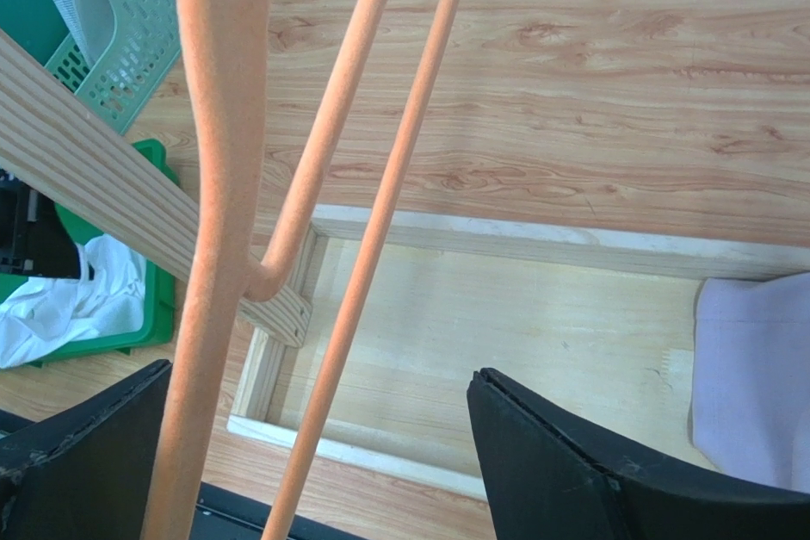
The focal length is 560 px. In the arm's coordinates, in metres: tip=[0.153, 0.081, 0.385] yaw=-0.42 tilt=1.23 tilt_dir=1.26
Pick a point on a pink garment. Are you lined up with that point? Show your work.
Pink garment: at (788, 330)
Where the gripper would land, going straight down: (450, 460)
Offset right in the image ≈ 0.264 m
Offset up in the image ≈ 0.088 m
Image right, in the arm's axes = (cos(yaw), sin(yaw)) = (cos(-0.42), sin(-0.42)) = (0.913, -0.408)
Image up, in the arm's axes = (-sin(yaw), cos(yaw)) = (0.408, 0.913)
Move = offset right × image right + offset up × image up = 0.264 × (0.913, -0.408) + 0.088 × (0.408, 0.913) = (0.277, -0.027) m
Goal = tip + move = (0.153, 0.081) + (0.277, -0.027) = (0.430, 0.054) m
Length of the move = √(0.277² + (-0.027)²) = 0.278 m
Lined up (within 0.02 m)? 0.278 ≥ 0.02, so no
